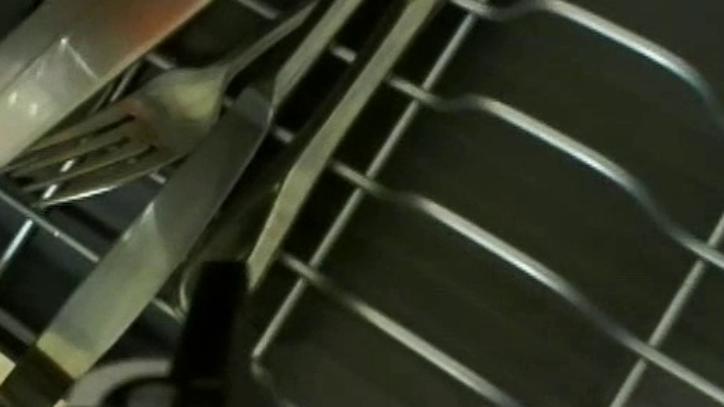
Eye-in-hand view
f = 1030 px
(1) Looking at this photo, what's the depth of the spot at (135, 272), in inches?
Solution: ~11.9 inches
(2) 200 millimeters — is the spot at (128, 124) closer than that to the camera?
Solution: no
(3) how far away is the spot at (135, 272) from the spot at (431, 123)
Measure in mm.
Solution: ~100 millimeters
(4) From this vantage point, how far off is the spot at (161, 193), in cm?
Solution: ~30.9 centimeters
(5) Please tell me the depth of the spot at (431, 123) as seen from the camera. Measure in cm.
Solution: ~32.0 centimeters
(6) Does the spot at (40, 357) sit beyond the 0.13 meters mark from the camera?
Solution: yes
